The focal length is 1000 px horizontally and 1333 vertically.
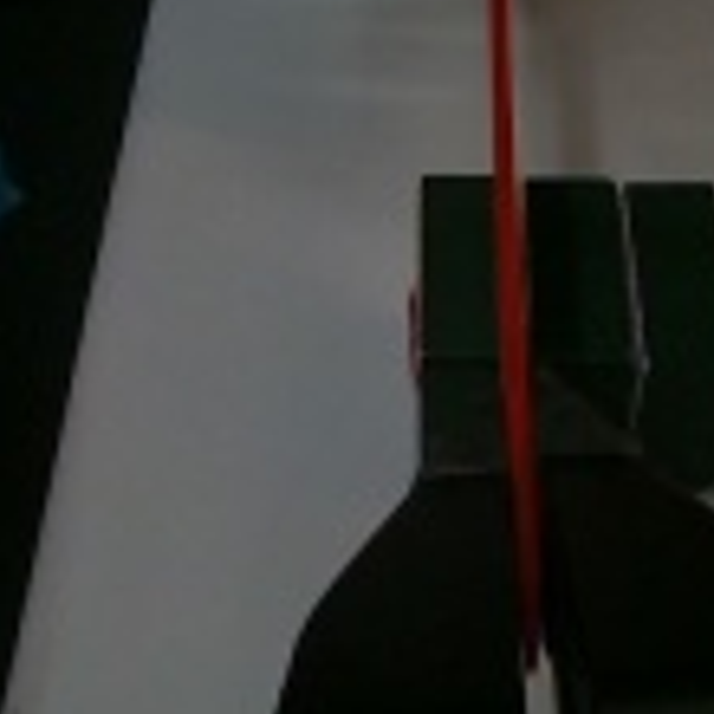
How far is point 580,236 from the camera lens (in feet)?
0.59

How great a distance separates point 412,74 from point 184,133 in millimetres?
57

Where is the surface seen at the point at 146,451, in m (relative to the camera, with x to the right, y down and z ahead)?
(-0.042, 0.014, 0.210)

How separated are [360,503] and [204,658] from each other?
0.04 m

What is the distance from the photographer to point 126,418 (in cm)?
21.3

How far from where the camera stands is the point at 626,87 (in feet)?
0.82

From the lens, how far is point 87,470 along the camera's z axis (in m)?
0.21

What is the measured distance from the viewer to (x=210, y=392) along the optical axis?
21.5cm

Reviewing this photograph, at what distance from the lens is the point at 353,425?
0.687ft

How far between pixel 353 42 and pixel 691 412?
124 millimetres

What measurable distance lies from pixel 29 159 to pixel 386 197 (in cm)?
8.6

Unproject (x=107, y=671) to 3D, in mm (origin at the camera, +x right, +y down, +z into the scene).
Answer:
(-45, 43, 191)

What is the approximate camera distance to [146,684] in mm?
189

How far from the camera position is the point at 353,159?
242 mm

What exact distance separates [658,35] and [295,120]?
9.7cm

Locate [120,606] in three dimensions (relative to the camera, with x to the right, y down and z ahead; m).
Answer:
(-0.044, 0.035, 0.196)

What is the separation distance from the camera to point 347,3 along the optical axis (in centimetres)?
26.5
